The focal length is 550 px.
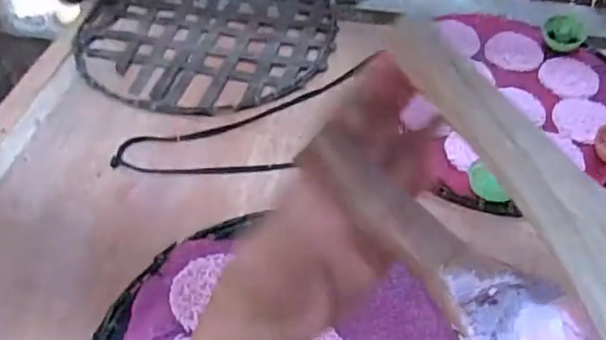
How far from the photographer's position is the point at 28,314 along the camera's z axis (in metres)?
0.527

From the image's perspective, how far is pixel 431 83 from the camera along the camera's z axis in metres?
0.194

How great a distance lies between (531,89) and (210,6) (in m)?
0.475

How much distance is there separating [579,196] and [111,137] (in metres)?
0.585

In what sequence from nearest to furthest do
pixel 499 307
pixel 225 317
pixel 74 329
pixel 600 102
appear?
pixel 499 307
pixel 225 317
pixel 74 329
pixel 600 102

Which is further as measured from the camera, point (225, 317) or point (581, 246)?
point (225, 317)

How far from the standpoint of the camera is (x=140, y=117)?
0.698 m

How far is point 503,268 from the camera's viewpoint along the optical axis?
241 mm

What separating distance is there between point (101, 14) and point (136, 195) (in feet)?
1.110

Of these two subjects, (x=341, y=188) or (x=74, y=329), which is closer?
(x=341, y=188)

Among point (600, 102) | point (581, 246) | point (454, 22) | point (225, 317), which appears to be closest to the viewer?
point (581, 246)

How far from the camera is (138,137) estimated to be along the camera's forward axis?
67.6 centimetres

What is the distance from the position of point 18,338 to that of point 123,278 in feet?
0.324

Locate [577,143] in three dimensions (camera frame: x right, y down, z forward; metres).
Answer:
(0.332, -0.033, 0.635)

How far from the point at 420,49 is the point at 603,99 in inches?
9.86

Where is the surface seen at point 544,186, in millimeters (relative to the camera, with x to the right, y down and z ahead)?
(84, 6, 183)

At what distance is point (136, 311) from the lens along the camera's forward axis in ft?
1.558

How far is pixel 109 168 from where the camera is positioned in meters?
0.643

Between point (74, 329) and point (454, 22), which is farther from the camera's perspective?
point (454, 22)

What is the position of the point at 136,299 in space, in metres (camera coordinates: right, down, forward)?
(-0.139, 0.111, 0.480)

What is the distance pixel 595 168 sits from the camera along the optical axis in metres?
0.604

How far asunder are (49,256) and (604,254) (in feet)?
1.721

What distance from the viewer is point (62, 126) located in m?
0.689
